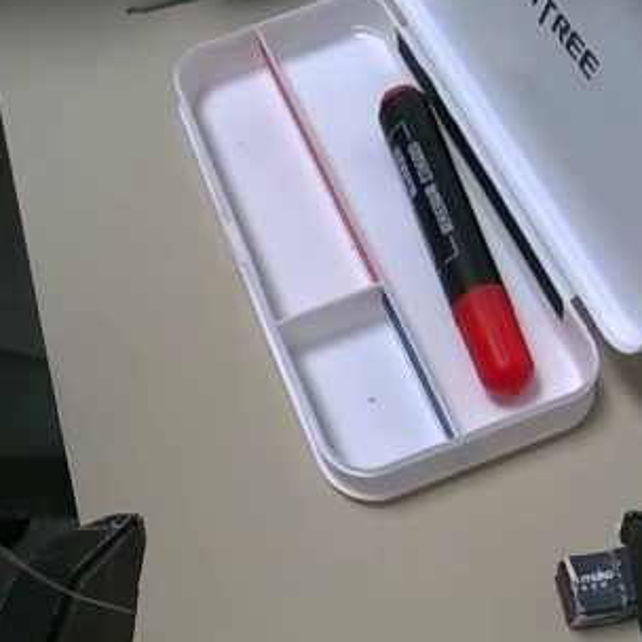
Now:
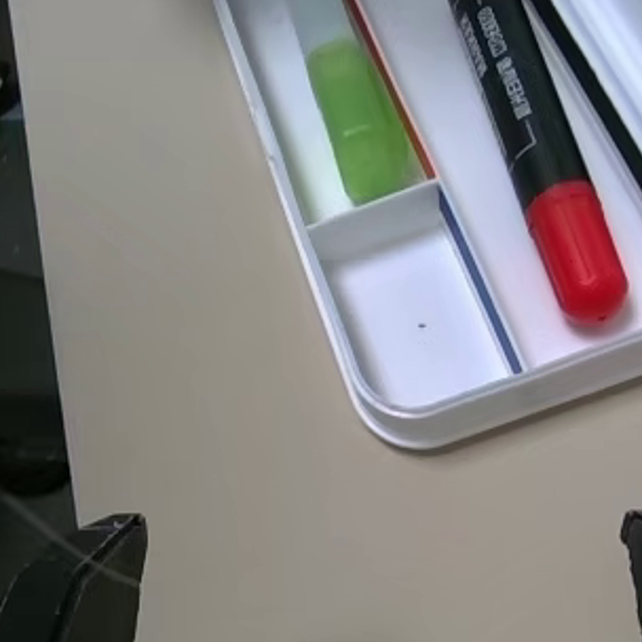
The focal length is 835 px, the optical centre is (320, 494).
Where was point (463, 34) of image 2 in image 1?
[396, 162]
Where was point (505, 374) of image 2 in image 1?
[441, 439]
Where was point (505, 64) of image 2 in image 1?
[431, 189]
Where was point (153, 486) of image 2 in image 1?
[152, 539]
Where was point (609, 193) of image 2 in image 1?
[517, 292]
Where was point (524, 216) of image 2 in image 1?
[451, 311]
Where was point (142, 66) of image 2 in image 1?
[126, 182]
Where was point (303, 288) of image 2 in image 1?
[272, 370]
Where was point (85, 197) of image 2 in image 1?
[81, 294]
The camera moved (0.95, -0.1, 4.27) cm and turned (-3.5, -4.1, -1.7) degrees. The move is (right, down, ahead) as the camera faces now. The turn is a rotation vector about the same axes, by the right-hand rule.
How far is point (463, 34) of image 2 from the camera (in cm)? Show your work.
Same point in image 1: (396, 162)
Lens distortion: small
With the camera's turn undone = (396, 162) rotated by (3.5, 4.1, 1.7) degrees = (471, 101)
Disparity in y = 101 - 34 = 67 px
Pixels from centre = 101 - 494 = -393 px
Depth = (focal length * move down - pixels from centre * move ahead) / disparity = (835 * (-0.1) - (-393) * 4.27) / 67 = (-83.5 - (-1678.11)) / 67 = 1594.61 / 67 = 23.8 cm
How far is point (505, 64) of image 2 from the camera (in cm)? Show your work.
Same point in image 1: (431, 189)
Lens distortion: small
With the camera's turn undone = (431, 189) rotated by (3.5, 4.1, 1.7) degrees = (506, 130)
Disparity in y = 130 - 64 = 66 px
Pixels from centre = 130 - 494 = -364 px
Depth = (focal length * move down - pixels from centre * move ahead) / disparity = (835 * (-0.1) - (-364) * 4.27) / 66 = (-83.5 - (-1554.28)) / 66 = 1470.78 / 66 = 22.3 cm
